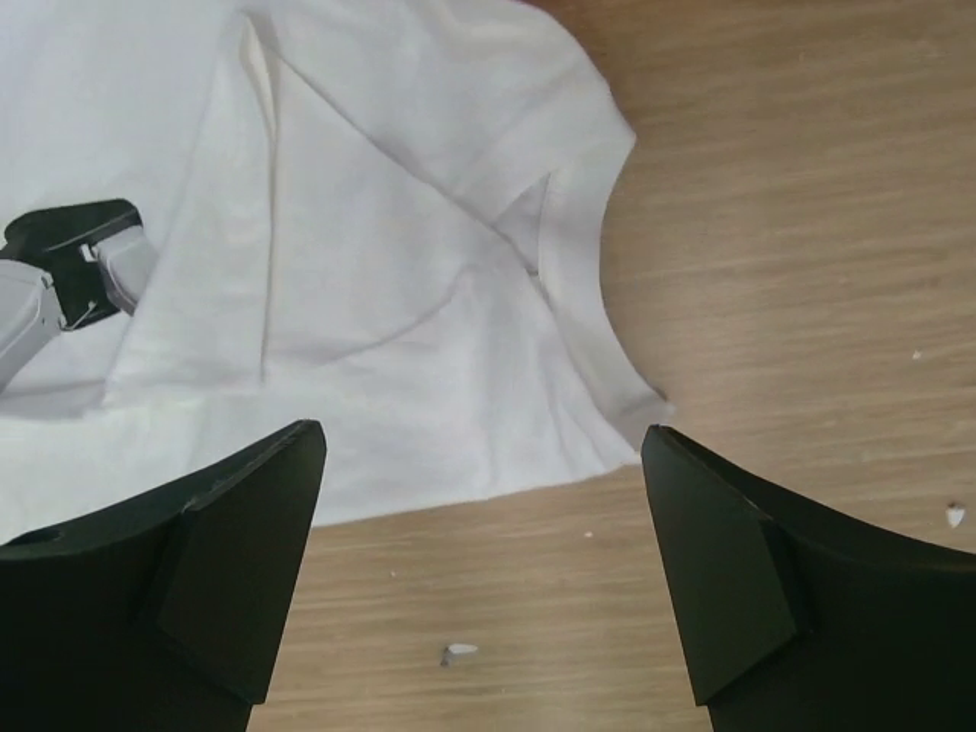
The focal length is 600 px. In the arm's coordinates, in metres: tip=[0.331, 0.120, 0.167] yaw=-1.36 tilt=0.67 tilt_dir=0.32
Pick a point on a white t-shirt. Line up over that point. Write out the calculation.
White t-shirt: at (368, 183)
Spot straight below the gripper: (511, 336)
Error right in the picture ≈ -0.070 m
Error up in the picture ≈ 0.074 m
Picture right, in the arm's axes = (cos(yaw), sin(yaw)) = (cos(-1.36), sin(-1.36)) = (0.209, -0.978)
Picture up, in the arm's axes = (-sin(yaw), cos(yaw)) = (0.978, 0.209)
Move = error right × picture right + error up × picture up = -0.070 × (0.209, -0.978) + 0.074 × (0.978, 0.209) = (0.058, 0.084) m
Goal = tip + move = (0.331, 0.120) + (0.058, 0.084) = (0.389, 0.204) m
Length of the move = √(0.058² + 0.084²) = 0.102 m
Lined up before the move (within 0.02 m)? 0.102 ≥ 0.02, so no
